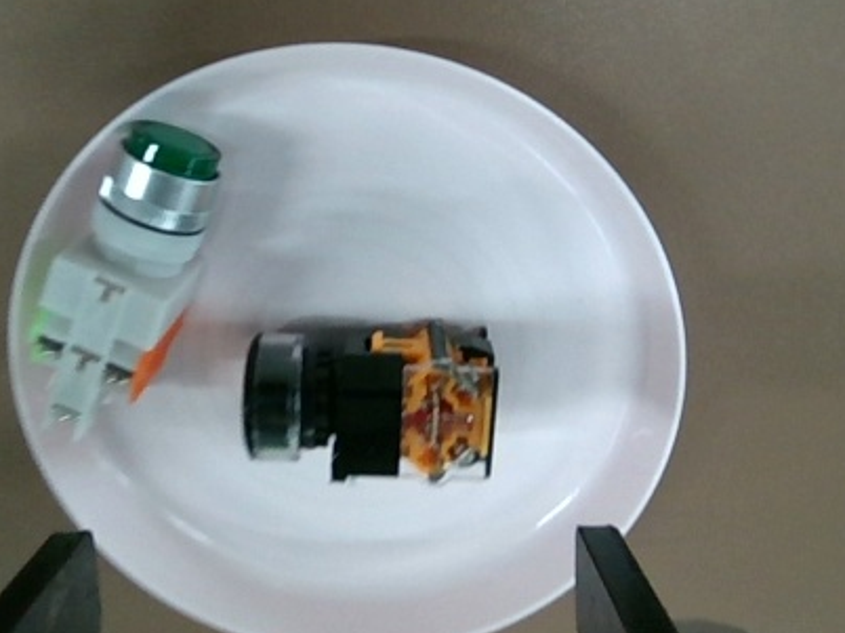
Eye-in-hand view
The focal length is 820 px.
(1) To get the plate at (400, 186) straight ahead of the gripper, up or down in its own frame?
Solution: up
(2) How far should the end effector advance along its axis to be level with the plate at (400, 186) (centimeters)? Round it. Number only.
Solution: 7
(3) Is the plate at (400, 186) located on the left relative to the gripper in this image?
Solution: no
